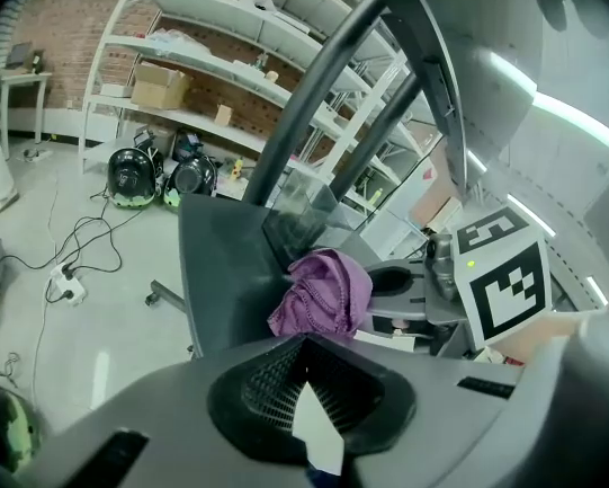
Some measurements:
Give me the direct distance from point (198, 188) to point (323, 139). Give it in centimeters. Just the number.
150.8
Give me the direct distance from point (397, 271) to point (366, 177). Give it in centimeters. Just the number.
235.5
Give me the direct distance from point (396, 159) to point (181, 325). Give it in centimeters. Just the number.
262.5
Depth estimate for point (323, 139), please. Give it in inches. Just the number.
71.4
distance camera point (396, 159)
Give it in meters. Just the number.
1.950
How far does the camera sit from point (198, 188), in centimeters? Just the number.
96.1
